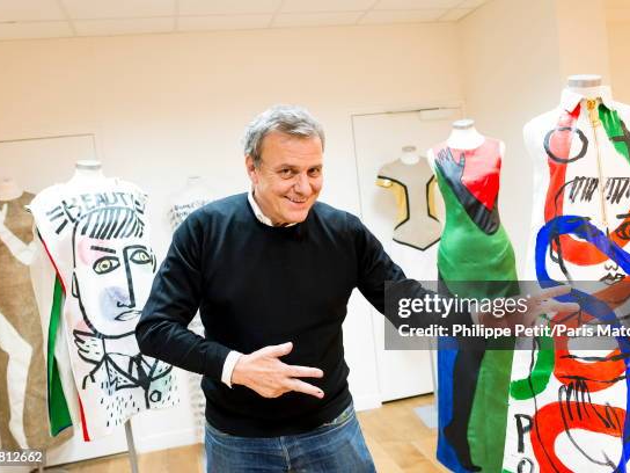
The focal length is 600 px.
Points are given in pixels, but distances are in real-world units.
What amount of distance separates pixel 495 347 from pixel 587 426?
54cm

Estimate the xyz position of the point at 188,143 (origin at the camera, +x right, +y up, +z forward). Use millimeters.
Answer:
(-816, 600, 3838)

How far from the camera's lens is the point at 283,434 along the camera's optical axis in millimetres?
1376

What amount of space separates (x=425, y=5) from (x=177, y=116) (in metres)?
1.73

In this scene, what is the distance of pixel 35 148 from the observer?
3.62 m

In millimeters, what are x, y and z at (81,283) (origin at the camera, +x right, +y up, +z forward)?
(-900, -181, 2306)

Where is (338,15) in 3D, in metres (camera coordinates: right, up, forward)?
(0.15, 1.41, 3.81)

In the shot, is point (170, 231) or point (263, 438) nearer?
point (263, 438)

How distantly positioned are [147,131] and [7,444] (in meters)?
2.04

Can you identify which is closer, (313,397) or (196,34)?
(313,397)

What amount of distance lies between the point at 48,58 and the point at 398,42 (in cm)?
229

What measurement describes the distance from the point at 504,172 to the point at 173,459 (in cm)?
278

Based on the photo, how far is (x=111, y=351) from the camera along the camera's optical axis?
2.31 metres

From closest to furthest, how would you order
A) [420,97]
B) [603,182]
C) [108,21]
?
[603,182], [108,21], [420,97]

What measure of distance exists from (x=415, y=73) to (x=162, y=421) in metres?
2.90

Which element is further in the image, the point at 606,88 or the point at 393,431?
the point at 393,431

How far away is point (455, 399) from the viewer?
2.45 metres

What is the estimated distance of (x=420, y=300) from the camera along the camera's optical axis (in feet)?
4.88

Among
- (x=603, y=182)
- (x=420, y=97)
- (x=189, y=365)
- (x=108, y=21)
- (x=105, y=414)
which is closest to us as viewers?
(x=189, y=365)

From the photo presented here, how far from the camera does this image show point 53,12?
3201 mm

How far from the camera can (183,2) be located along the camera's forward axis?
10.7ft

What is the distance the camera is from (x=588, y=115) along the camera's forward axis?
2.02 meters

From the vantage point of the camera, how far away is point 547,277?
1959 millimetres
